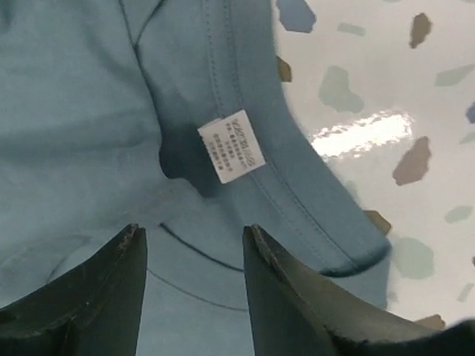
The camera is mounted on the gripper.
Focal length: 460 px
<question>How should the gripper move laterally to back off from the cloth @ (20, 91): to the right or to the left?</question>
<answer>right</answer>
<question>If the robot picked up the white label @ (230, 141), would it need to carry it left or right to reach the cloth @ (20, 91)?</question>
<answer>left</answer>
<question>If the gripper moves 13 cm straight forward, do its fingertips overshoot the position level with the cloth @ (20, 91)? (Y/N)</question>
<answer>Y</answer>
